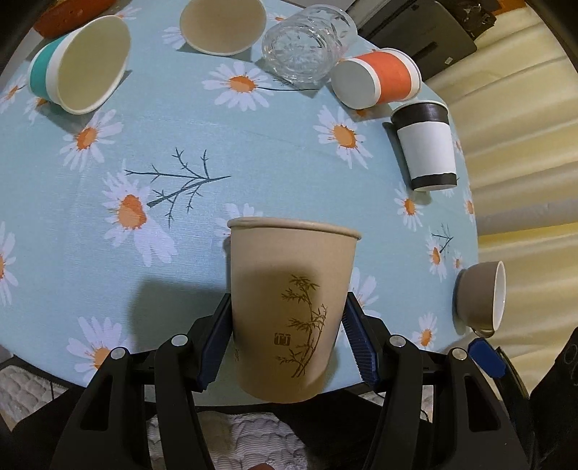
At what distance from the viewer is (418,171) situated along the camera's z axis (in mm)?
198

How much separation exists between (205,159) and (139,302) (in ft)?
0.333

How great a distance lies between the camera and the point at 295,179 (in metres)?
0.163

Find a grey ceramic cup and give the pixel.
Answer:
[481,293]

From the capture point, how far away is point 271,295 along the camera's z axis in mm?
87

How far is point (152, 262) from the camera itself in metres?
0.116

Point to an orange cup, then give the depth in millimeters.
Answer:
(376, 83), 154 millimeters

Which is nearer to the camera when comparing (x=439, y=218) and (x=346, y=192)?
(x=346, y=192)

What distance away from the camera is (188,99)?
0.133 metres

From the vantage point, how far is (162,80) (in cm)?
12.3

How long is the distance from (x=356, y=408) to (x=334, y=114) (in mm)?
436

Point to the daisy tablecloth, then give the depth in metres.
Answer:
(253,152), 0.151 metres

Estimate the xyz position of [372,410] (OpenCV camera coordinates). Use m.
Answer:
(0.141, 0.288, 0.280)

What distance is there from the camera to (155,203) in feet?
0.392

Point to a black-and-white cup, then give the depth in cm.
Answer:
(426, 145), 18.2 cm

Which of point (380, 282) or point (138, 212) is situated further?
point (380, 282)

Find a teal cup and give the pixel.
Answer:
[80,65]

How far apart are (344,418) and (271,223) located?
37.4cm

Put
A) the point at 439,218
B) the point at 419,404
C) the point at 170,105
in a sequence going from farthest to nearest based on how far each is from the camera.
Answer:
the point at 439,218, the point at 170,105, the point at 419,404

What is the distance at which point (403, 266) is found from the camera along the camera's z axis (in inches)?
8.03

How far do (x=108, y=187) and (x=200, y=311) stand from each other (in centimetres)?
10.2

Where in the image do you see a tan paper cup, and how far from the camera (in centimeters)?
[293, 307], 8.6 centimeters

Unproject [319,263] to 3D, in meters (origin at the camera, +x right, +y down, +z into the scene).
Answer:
(0.012, 0.009, 0.087)
